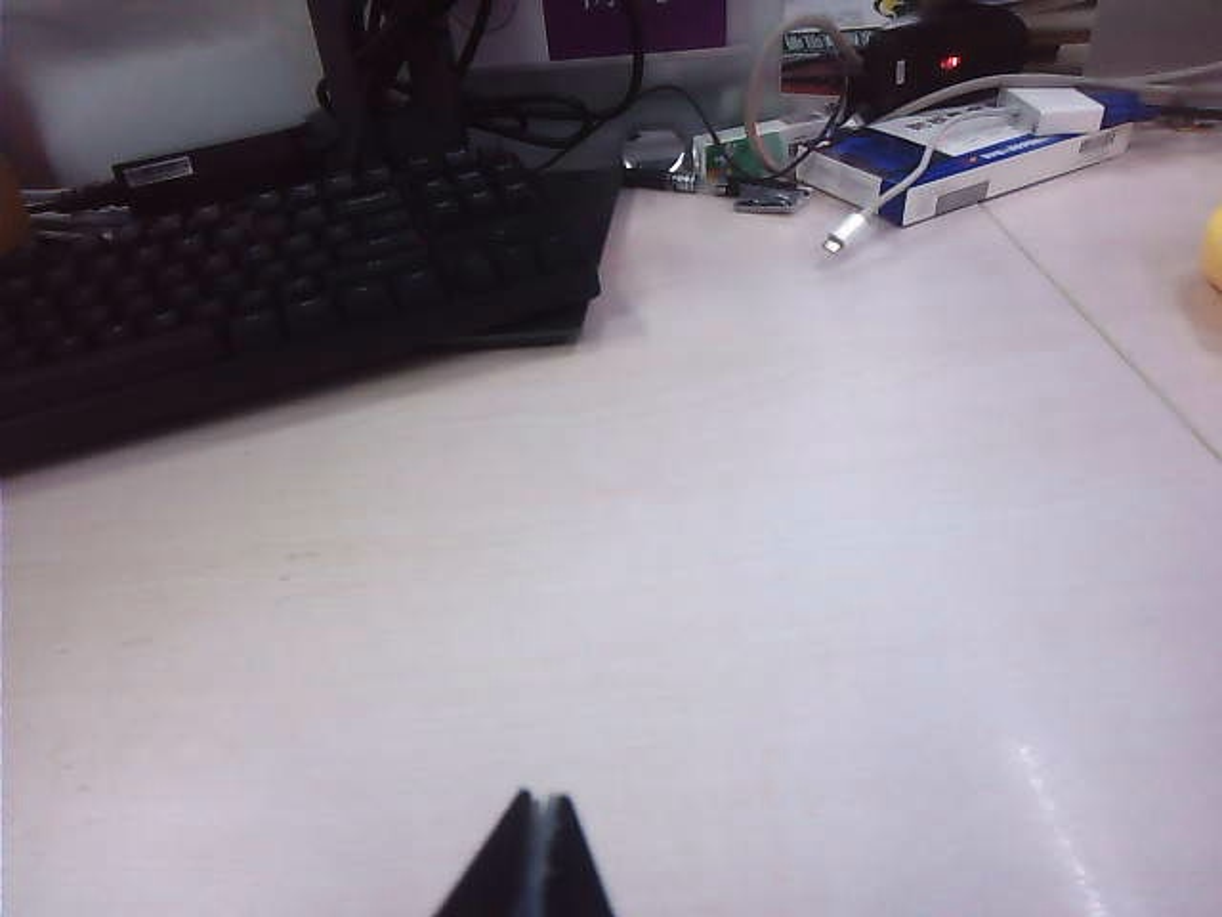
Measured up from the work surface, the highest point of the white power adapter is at 3.7 centimetres.
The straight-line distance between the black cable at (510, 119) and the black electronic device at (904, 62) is 25.7 centimetres.
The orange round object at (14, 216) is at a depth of 47.2 centimetres.
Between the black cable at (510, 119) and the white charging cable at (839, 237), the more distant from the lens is the black cable.
